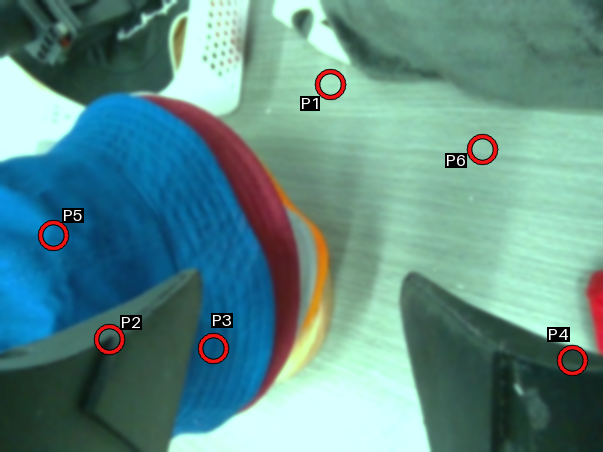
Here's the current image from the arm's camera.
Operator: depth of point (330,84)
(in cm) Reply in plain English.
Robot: That's 37.3 centimetres.
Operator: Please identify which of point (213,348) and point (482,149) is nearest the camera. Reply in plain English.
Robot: That's point (213,348).
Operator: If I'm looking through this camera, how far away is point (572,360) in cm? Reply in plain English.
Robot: It's 6.6 centimetres away.
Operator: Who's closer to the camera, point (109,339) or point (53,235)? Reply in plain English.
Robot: The nearer one is point (109,339).
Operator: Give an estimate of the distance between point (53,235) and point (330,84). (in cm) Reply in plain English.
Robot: About 27.8 centimetres.
